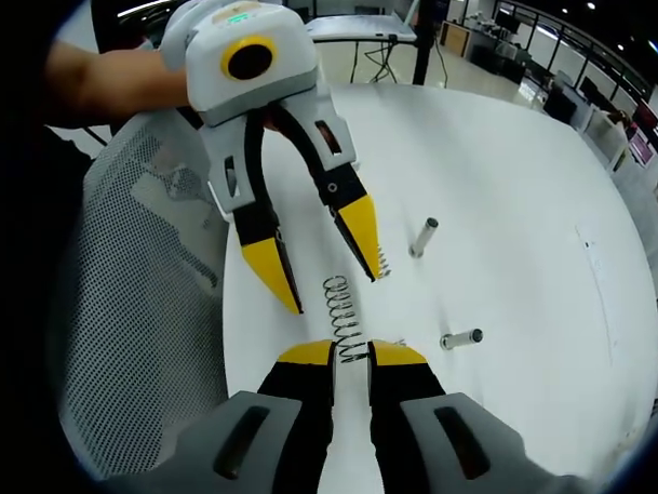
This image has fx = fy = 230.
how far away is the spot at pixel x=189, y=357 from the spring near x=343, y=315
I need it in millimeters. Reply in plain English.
The distance of the spring near x=343, y=315 from the spot at pixel x=189, y=357 is about 183 mm.
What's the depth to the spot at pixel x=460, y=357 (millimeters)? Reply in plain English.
Relative to the camera, the spot at pixel x=460, y=357 sits at a depth of 179 mm.
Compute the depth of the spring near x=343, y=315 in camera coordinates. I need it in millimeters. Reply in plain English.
The depth of the spring near x=343, y=315 is 206 mm.
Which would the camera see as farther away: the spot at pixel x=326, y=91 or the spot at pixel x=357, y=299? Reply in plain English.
Measured from the camera, the farther of the spot at pixel x=326, y=91 and the spot at pixel x=357, y=299 is the spot at pixel x=357, y=299.
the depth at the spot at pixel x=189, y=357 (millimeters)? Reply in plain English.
The spot at pixel x=189, y=357 is at a depth of 203 mm.
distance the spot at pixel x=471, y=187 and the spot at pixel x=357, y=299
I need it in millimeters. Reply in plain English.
Straight-line distance, the spot at pixel x=471, y=187 to the spot at pixel x=357, y=299: 233 mm.
